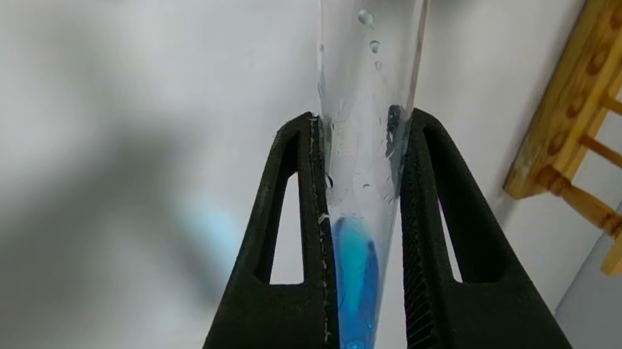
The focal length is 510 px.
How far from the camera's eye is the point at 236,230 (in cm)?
24.2

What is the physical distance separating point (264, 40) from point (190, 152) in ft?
0.17

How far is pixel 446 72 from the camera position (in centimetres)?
25.4

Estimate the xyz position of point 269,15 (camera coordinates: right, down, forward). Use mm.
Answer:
(-15, -59, 185)

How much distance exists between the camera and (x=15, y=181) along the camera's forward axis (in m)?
0.17

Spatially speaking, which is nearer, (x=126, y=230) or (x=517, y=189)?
(x=126, y=230)

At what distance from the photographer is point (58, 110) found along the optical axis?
16.4 centimetres

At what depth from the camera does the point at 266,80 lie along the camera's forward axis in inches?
7.92

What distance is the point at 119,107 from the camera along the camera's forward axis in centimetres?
17.5

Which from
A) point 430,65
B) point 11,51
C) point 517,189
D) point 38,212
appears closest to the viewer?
point 11,51

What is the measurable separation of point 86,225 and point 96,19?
0.08 metres

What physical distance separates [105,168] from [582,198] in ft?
0.92

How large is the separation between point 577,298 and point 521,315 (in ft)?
1.81

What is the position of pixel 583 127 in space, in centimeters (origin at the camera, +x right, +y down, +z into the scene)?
(18.1, -3.1, 33.2)

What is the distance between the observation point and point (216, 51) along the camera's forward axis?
18.3 cm

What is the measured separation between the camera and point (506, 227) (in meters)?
0.39

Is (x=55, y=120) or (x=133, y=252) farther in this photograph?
(x=133, y=252)

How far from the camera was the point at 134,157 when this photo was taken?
0.622 ft

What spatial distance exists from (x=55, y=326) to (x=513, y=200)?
12.02 inches

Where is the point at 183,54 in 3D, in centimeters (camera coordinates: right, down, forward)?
(-4.5, -4.2, 17.6)

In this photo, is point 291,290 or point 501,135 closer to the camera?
point 291,290

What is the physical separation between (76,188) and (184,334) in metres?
0.11

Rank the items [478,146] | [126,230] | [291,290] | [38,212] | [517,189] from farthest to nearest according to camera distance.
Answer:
[517,189] → [478,146] → [126,230] → [38,212] → [291,290]
